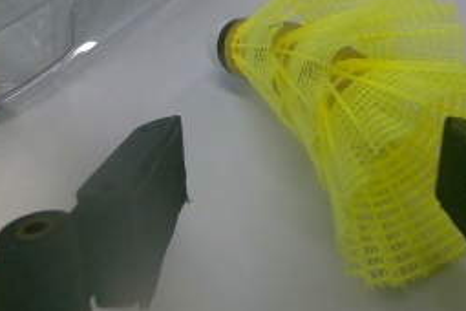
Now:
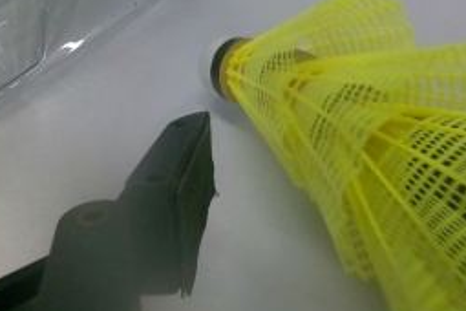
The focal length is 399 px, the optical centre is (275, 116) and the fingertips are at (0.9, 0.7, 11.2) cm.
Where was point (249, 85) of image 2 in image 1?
[248, 50]
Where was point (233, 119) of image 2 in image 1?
[236, 90]
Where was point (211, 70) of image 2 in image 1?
[217, 48]
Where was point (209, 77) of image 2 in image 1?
[216, 55]
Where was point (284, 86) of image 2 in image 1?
[276, 49]
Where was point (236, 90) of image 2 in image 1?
[238, 59]
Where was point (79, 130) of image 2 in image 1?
[103, 109]
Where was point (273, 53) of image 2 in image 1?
[267, 25]
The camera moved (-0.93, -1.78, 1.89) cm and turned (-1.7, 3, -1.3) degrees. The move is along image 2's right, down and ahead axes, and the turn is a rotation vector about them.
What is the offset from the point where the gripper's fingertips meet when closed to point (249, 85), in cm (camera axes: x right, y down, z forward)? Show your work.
Same point in image 1: (248, 50)
Lens distortion: small
With the camera's turn undone = (248, 50) rotated by (1.7, -3, 1.3) degrees = (228, 37)
Disparity in y = 37 − 85 = -48 px
Pixels from centre = 37 − 116 = -79 px
Depth = (focal length × move down − pixels from centre × move ahead) / disparity = (399 × (-1.78) − (-79) × 1.89) / (-48) = (-710.22 − (-149.31)) / (-48) = -560.91 / (-48) = 11.7 cm
Right of the camera = (x − centre x) × depth / focal length = (249 − 275) × 11.7 / 399 = -0.8 cm
Down from the camera = (y − centre y) × depth / focal length = (85 − 116) × 11.7 / 399 = -0.9 cm
Offset = (right, down, depth) − fingertips = (-0.8, -0.9, 11.7) − (0.9, 0.7, 11.2) = (-1.7, -1.6, 0.5) cm
Would the fingertips close on that exact spot? maybe
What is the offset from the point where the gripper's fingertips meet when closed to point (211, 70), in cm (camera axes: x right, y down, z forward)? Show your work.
Same point in image 1: (217, 48)
Lens distortion: small
With the camera's turn undone = (217, 48) rotated by (1.7, -3, 1.3) degrees = (197, 34)
Disparity in y = 34 − 70 = -36 px
Pixels from centre = 34 − 116 = -82 px
Depth = (focal length × move down − pixels from centre × move ahead) / disparity = (399 × (-1.78) − (-82) × 1.89) / (-36) = (-710.22 − (-154.98)) / (-36) = -555.24 / (-36) = 15.4 cm
Right of the camera = (x − centre x) × depth / focal length = (211 − 275) × 15.4 / 399 = -2.5 cm
Down from the camera = (y − centre y) × depth / focal length = (70 − 116) × 15.4 / 399 = -1.8 cm
Offset = (right, down, depth) − fingertips = (-2.5, -1.8, 15.4) − (0.9, 0.7, 11.2) = (-3.4, -2.5, 4.2) cm
Would the fingertips close on that exact spot? no
